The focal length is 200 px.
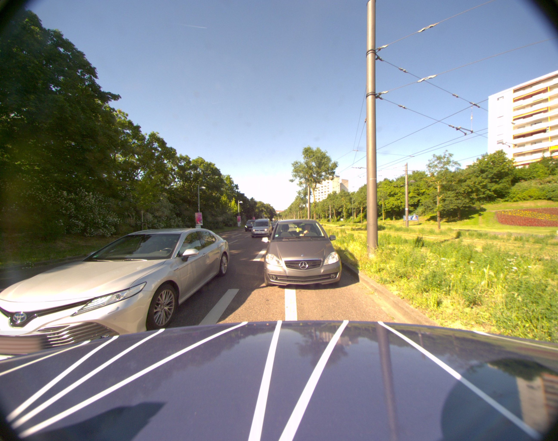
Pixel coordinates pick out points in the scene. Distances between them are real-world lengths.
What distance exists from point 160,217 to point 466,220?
47407 millimetres

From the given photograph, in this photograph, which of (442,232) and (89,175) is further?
(442,232)

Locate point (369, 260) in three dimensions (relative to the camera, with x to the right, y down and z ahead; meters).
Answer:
(2.79, 1.16, 6.13)

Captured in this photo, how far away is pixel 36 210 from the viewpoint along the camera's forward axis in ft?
39.0

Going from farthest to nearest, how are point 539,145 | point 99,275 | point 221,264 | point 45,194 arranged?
1. point 539,145
2. point 45,194
3. point 221,264
4. point 99,275

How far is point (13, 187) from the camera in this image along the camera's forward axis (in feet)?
37.0

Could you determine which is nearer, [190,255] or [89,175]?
[190,255]

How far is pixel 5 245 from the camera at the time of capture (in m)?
9.98

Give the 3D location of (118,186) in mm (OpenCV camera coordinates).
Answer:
(-16127, -3572, 19542)

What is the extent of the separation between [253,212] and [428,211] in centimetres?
5193

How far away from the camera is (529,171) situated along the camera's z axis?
36.1 meters

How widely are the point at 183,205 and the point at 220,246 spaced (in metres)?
25.6

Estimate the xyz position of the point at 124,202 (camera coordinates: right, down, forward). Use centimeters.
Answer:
(-1545, -197, 1949)

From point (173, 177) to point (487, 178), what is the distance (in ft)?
175

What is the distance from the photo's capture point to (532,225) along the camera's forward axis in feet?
84.1

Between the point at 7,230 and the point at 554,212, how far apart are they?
2248 inches

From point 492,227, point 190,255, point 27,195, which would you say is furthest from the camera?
point 492,227

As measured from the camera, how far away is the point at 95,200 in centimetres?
1595

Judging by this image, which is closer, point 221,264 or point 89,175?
point 221,264

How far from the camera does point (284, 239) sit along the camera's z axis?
619cm

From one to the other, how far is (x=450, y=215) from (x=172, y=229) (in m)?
48.2

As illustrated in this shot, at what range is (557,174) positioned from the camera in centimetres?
3278

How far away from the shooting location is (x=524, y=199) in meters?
33.6
